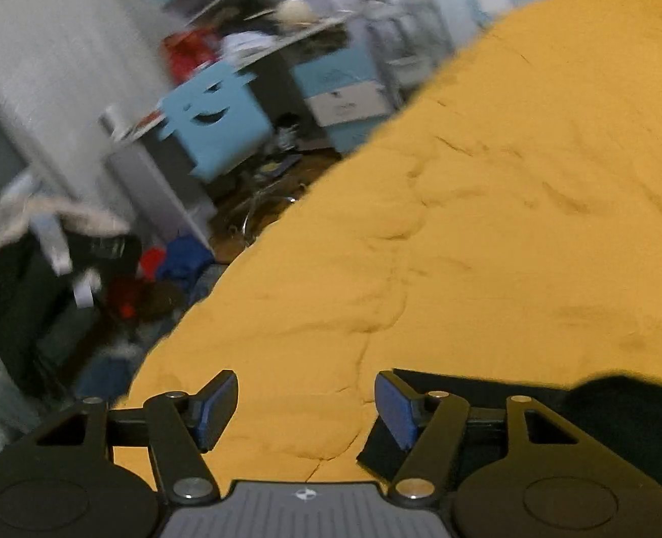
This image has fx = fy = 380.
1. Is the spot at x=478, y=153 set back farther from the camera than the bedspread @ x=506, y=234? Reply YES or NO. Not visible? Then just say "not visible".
YES
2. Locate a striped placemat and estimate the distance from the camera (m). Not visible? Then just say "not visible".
not visible
